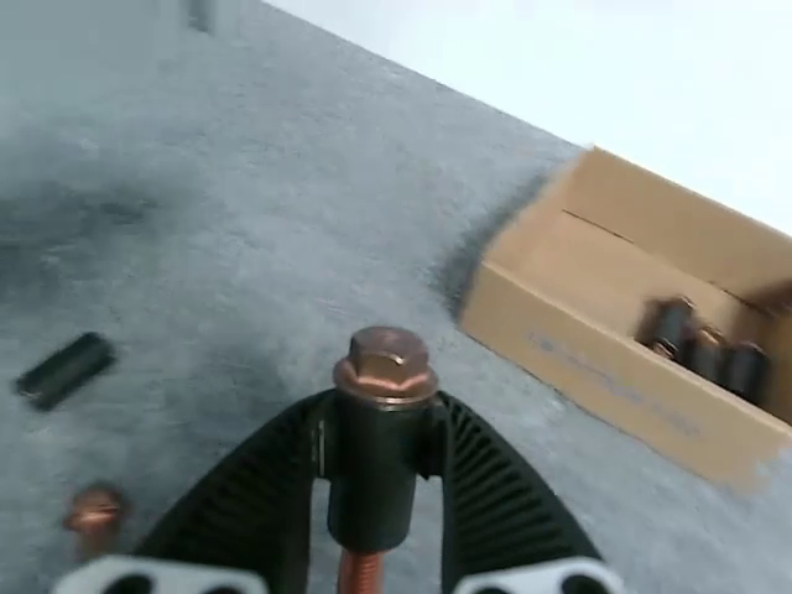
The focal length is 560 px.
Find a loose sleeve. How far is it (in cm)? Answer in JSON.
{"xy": [64, 368], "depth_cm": 22.5}
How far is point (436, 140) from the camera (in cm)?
42.5
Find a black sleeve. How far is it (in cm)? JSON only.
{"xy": [375, 489], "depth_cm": 11.8}
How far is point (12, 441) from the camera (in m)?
0.214
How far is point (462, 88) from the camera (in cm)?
48.3
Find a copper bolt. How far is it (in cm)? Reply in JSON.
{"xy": [387, 361], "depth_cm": 11.4}
